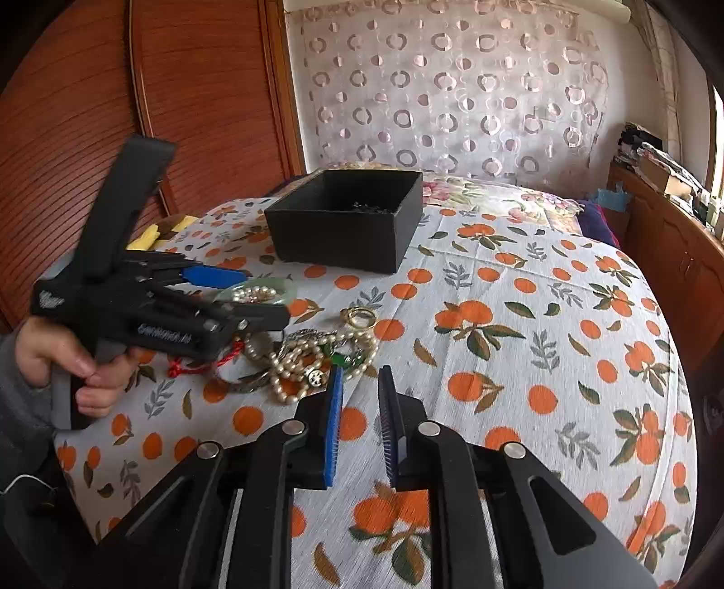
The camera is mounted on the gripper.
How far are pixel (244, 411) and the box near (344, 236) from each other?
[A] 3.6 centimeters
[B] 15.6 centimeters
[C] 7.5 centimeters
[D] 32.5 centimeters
[B]
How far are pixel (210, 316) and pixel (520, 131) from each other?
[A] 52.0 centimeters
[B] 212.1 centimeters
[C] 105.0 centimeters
[B]
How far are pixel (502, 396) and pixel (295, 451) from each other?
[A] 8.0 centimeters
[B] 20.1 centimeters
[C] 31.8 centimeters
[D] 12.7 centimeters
[D]
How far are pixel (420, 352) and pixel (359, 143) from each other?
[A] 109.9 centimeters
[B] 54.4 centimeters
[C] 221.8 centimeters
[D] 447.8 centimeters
[C]
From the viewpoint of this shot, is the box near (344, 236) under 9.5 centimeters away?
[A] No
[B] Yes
[A]
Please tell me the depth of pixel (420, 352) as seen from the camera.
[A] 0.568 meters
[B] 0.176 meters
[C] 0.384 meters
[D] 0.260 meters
[B]
